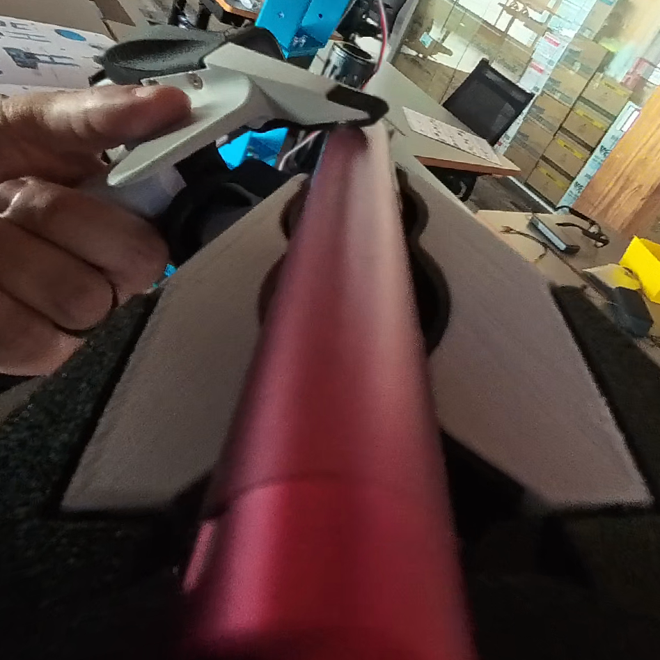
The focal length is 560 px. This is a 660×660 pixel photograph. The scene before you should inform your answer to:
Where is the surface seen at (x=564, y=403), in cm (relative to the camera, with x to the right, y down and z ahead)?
(3.2, 0.9, 7.5)

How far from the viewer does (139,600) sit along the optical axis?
0.188ft

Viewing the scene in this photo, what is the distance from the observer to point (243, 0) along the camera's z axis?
2793mm

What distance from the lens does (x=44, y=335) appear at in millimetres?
194

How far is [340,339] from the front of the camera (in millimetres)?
68

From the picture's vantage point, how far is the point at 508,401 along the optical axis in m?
0.076

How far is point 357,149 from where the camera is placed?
12.8 cm

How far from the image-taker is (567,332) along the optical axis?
85 millimetres

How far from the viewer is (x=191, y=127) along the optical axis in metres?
0.161

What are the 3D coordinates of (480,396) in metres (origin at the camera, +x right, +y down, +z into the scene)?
(0.021, 0.008, 0.077)

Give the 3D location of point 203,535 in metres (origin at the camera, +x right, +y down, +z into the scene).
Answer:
(-0.011, 0.018, 0.055)

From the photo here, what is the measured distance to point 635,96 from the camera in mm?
3778
